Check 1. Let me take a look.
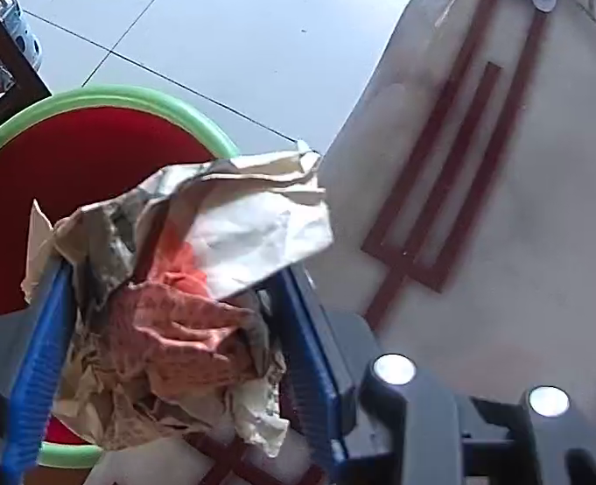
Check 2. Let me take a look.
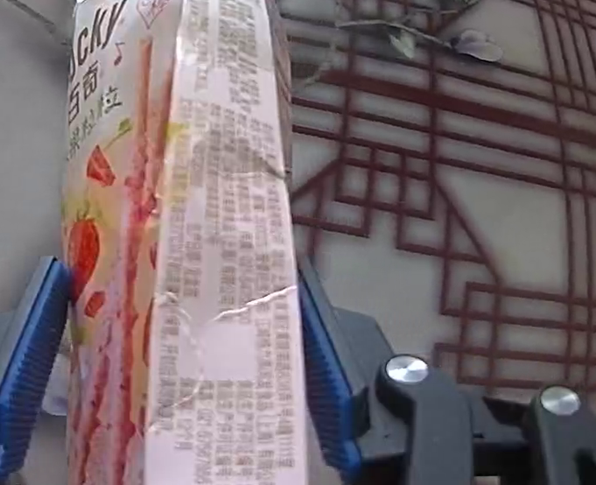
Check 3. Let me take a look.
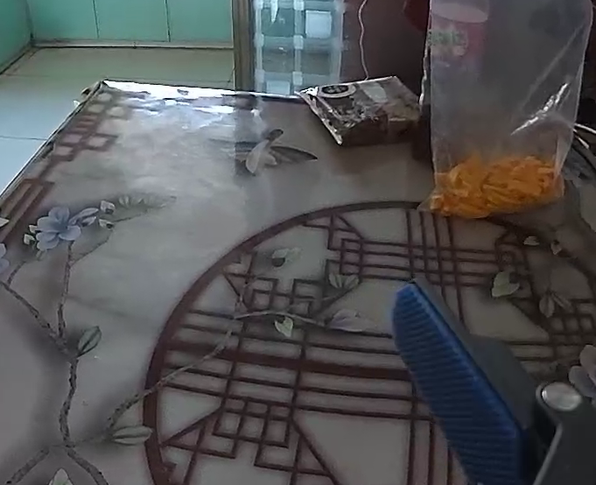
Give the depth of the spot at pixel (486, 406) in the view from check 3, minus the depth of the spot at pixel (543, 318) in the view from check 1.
-13.6cm

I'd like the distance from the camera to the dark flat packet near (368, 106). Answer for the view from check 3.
64.2cm

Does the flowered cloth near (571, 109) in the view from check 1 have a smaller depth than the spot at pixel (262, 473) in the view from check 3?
Yes

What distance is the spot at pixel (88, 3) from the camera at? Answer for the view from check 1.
116.0cm

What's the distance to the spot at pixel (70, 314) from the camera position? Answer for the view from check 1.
10.0cm

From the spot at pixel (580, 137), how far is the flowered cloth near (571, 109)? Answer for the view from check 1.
1.6cm

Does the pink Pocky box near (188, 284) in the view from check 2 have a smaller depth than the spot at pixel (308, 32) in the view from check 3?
Yes

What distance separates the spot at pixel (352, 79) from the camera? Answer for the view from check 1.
110.2cm

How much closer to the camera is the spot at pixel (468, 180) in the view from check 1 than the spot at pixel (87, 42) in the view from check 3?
239.0cm

